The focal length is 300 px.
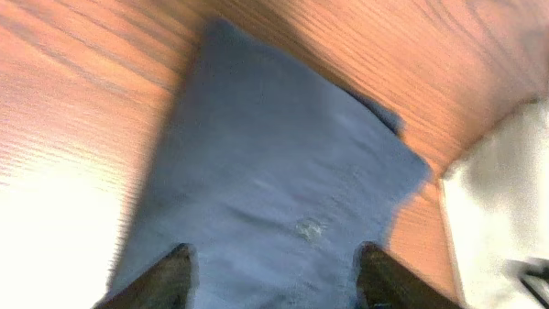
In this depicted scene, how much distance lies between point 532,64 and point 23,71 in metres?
0.58

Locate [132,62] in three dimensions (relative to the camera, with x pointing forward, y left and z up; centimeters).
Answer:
(20.4, 9.8, 6.3)

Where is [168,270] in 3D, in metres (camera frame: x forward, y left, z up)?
(0.075, 0.027, -0.029)

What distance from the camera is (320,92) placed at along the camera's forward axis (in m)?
0.27

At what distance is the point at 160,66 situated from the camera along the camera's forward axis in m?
0.21

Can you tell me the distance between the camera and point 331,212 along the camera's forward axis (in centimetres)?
29.5

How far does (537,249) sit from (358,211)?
41.3 centimetres

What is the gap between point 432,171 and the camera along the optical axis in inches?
13.99

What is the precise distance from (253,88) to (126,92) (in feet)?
0.31

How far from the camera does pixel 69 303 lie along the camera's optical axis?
206 millimetres

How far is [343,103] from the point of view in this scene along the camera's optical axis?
28.4cm

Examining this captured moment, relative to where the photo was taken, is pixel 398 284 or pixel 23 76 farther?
pixel 23 76

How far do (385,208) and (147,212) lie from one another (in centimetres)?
24.3

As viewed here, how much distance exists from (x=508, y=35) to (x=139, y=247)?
49.5 cm

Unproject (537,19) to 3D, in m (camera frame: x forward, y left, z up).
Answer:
(0.408, -0.367, 0.188)

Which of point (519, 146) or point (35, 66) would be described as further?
point (519, 146)

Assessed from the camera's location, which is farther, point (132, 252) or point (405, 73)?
point (405, 73)

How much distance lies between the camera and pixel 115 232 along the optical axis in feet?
0.70

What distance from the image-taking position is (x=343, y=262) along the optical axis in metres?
0.31

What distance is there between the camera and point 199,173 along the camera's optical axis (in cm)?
23.3

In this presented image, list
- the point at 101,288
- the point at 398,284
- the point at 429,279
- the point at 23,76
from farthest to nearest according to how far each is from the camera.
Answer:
the point at 429,279 → the point at 101,288 → the point at 23,76 → the point at 398,284

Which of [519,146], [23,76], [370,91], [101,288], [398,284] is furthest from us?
[519,146]

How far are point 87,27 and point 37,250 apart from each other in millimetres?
149
